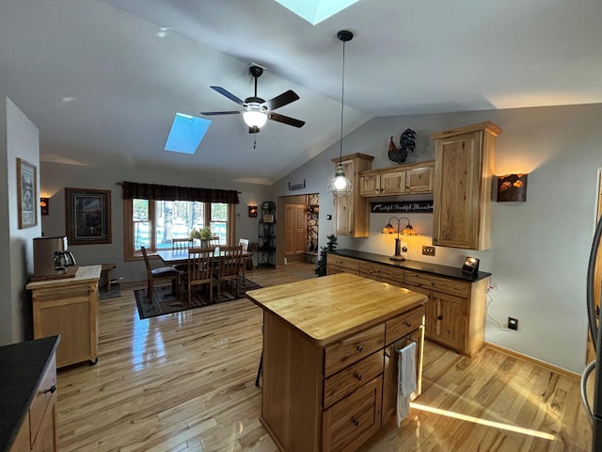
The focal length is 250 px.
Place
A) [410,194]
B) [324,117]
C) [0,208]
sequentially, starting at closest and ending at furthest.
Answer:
[0,208] < [410,194] < [324,117]

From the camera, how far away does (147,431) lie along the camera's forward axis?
182 cm

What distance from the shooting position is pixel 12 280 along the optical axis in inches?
85.2

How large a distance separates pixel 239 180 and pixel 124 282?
11.5ft

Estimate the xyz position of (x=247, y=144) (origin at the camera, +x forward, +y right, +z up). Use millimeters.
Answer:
(5113, -1075, 1645)

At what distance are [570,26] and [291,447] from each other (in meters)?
3.08

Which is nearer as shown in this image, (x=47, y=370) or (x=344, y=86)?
(x=47, y=370)

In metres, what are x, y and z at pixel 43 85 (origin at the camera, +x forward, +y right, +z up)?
(2.84, -2.89, 1.58)

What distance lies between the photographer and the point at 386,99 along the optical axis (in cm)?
329

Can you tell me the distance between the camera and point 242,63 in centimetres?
299

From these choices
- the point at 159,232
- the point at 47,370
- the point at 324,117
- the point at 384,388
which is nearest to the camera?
the point at 47,370

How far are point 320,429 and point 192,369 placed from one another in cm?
170

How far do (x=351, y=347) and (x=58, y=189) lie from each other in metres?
5.97

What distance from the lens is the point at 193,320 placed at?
3.62 meters

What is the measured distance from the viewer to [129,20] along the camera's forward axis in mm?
2316

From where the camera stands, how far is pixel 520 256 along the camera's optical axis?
9.28ft

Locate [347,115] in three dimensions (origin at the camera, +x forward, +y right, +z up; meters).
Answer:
(4.48, 0.82, 1.96)

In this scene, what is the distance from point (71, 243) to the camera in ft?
15.9

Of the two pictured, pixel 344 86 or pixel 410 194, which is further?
pixel 410 194

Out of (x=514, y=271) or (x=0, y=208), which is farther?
(x=514, y=271)

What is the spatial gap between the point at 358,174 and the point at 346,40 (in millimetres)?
2465

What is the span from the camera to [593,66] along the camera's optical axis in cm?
187

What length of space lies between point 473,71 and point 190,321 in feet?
14.2
